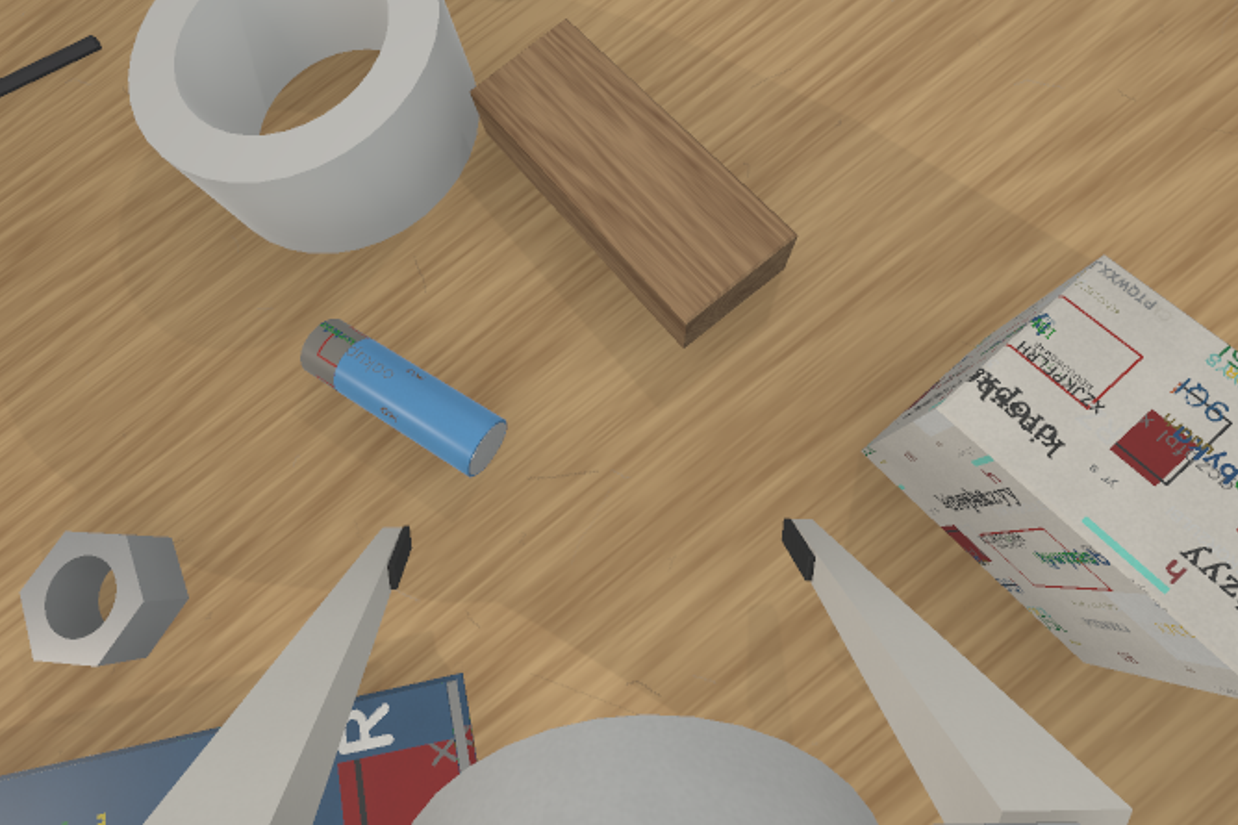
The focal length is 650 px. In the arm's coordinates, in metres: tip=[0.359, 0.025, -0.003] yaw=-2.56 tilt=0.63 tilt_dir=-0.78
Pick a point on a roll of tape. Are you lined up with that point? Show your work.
Roll of tape: at (275, 34)
Where the gripper would land, going straight down: (605, 537)
Offset right in the picture: about -0.119 m
Offset up in the picture: about 0.192 m
Picture right, in the arm's axes = (cos(yaw), sin(yaw)) = (cos(-2.56), sin(-2.56)) = (-0.836, -0.549)
Picture up, in the arm's axes = (-sin(yaw), cos(yaw)) = (0.549, -0.836)
Move = offset right * picture right + offset up * picture up = -0.119 * (-0.836, -0.549) + 0.192 * (0.549, -0.836) = (0.205, -0.095) m
Goal = tip + move = (0.359, 0.025) + (0.205, -0.095) = (0.564, -0.070) m
Length of the move = sqrt(0.205^2 + (-0.095)^2) = 0.226 m
Lined up (within 0.02 m)? 0.226 >= 0.02, so no
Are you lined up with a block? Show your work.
Block: at (632, 182)
Where the gripper would land, going straight down: (605, 537)
Offset right in the picture: about 0.015 m
Offset up in the picture: about 0.107 m
Picture right, in the arm's axes = (cos(yaw), sin(yaw)) = (cos(-2.56), sin(-2.56)) = (-0.836, -0.549)
Picture up, in the arm's axes = (-sin(yaw), cos(yaw)) = (0.549, -0.836)
Move = offset right * picture right + offset up * picture up = 0.015 * (-0.836, -0.549) + 0.107 * (0.549, -0.836) = (0.046, -0.098) m
Goal = tip + move = (0.359, 0.025) + (0.046, -0.098) = (0.405, -0.073) m
Length of the move = sqrt(0.046^2 + (-0.098)^2) = 0.108 m
Lined up (within 0.02 m)? 0.108 >= 0.02, so no
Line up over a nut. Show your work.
Nut: at (76, 594)
Where the gripper would land, going straight down: (605, 537)
Offset right in the picture: about -0.175 m
Offset up in the picture: about -0.014 m
Picture right, in the arm's axes = (cos(yaw), sin(yaw)) = (cos(-2.56), sin(-2.56)) = (-0.836, -0.549)
Picture up, in the arm's axes = (-sin(yaw), cos(yaw)) = (0.549, -0.836)
Move = offset right * picture right + offset up * picture up = -0.175 * (-0.836, -0.549) + (-0.014) * (0.549, -0.836) = (0.139, 0.108) m
Goal = tip + move = (0.359, 0.025) + (0.139, 0.108) = (0.498, 0.133) m
Length of the move = sqrt(0.139^2 + 0.108^2) = 0.176 m
Already lined up (within 0.02 m)? 0.176 >= 0.02, so no
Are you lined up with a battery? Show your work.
Battery: at (404, 395)
Where the gripper would land, going straight down: (605, 537)
Offset right in the picture: about -0.059 m
Offset up in the picture: about 0.043 m
Picture right, in the arm's axes = (cos(yaw), sin(yaw)) = (cos(-2.56), sin(-2.56)) = (-0.836, -0.549)
Picture up, in the arm's axes = (-sin(yaw), cos(yaw)) = (0.549, -0.836)
Move = offset right * picture right + offset up * picture up = -0.059 * (-0.836, -0.549) + 0.043 * (0.549, -0.836) = (0.073, -0.004) m
Goal = tip + move = (0.359, 0.025) + (0.073, -0.004) = (0.432, 0.021) m
Length of the move = sqrt(0.073^2 + (-0.004)^2) = 0.073 m
Lined up (within 0.02 m)? 0.073 >= 0.02, so no
